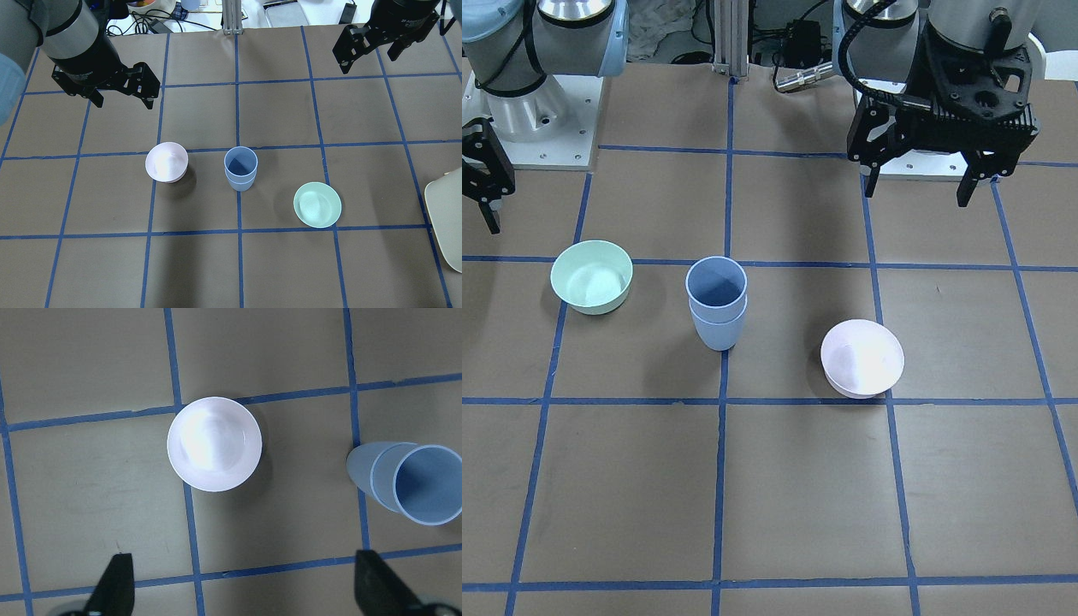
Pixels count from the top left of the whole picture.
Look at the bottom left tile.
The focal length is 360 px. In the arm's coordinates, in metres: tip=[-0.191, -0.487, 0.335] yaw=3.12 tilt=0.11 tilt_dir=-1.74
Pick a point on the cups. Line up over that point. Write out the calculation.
Cups: pixel (412, 487)
Going straight down, the gripper lands at: (221, 468)
Offset right in the picture ≈ 0.228 m
Offset up in the picture ≈ -0.020 m
Picture right, in the arm's axes = (cos(yaw), sin(yaw)) = (cos(3.12), sin(3.12)) = (-1.000, 0.022)
Picture up, in the arm's axes = (-sin(yaw), cos(yaw)) = (-0.022, -1.000)
Move = offset right × picture right + offset up × picture up = 0.228 × (-1.000, 0.022) + (-0.020) × (-0.022, -1.000) = (-0.228, 0.025) m
Goal = tip + move = (-0.191, -0.487) + (-0.228, 0.025) = (-0.419, -0.462) m
Distance to move = √((-0.228)² + 0.025²) = 0.229 m
Already lined up (within 0.02 m)? 0.229 ≥ 0.02, so no
